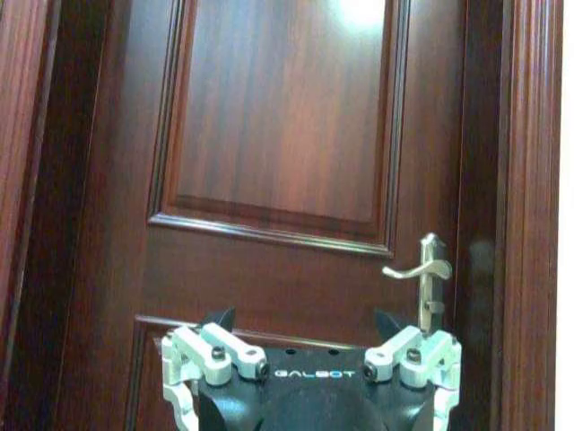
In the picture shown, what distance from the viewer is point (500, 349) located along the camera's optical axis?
426 mm

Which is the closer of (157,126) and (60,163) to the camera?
(60,163)

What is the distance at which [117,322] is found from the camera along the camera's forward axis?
49.7 cm

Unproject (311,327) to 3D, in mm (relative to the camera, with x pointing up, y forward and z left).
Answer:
(-142, 514, -37)

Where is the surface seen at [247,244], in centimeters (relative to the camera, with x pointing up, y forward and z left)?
(-3.3, 51.8, 7.7)

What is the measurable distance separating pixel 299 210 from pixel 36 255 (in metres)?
0.404

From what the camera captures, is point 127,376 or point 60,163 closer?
point 60,163

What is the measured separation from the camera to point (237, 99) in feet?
1.765

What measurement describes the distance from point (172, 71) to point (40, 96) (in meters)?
0.197

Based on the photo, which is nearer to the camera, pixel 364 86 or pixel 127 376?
pixel 127 376

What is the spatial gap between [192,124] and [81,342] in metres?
0.337

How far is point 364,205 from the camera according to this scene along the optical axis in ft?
1.760

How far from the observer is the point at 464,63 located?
1.867 ft

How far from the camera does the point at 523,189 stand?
1.438 feet

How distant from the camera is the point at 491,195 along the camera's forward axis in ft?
1.569

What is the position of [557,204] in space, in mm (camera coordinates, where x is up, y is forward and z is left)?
(17, 429, -395)

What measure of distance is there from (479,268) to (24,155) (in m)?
0.705

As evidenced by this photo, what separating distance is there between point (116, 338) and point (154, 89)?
33.4 cm

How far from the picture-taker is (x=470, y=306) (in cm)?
49.1

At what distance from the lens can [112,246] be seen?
50.4 cm

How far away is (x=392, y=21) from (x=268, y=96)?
0.892ft
